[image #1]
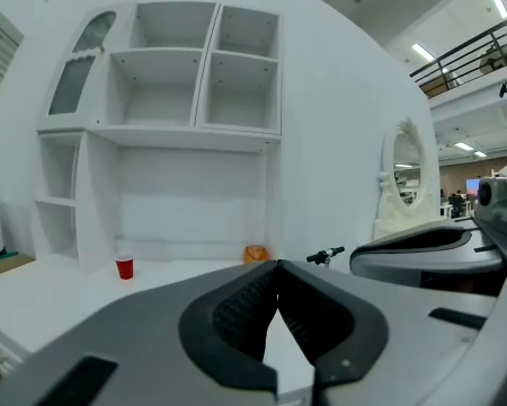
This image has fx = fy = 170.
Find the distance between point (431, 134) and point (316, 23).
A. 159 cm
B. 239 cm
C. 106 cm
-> A. 159 cm
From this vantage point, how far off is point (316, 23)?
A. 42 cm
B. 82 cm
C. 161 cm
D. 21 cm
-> B. 82 cm
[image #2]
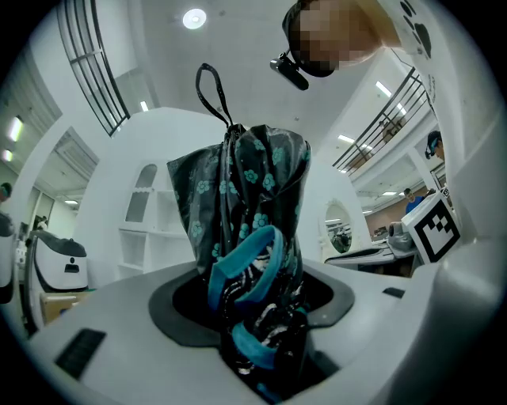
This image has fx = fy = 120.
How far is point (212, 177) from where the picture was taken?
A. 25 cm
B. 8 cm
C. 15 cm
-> B. 8 cm
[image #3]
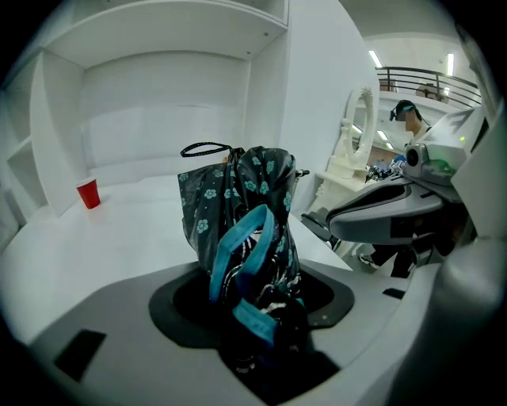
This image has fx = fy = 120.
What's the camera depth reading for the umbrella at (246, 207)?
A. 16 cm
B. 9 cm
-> B. 9 cm
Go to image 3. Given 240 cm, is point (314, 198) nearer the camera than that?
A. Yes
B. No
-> A. Yes
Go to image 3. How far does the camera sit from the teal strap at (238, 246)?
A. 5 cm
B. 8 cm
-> B. 8 cm
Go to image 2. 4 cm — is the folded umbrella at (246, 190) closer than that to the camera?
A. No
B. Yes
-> A. No
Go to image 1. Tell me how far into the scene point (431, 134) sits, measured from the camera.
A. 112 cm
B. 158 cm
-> A. 112 cm
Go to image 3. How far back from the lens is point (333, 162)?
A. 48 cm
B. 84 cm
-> B. 84 cm
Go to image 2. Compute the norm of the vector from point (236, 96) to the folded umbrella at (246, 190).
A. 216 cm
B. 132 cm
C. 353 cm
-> C. 353 cm
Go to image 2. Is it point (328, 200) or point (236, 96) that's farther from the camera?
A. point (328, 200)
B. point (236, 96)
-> B. point (236, 96)
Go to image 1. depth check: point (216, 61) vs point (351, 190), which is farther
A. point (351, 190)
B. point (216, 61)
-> A. point (351, 190)
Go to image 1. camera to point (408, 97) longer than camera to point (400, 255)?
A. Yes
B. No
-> A. Yes
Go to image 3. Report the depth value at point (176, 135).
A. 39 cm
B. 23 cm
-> A. 39 cm
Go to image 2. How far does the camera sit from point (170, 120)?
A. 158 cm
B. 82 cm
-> A. 158 cm
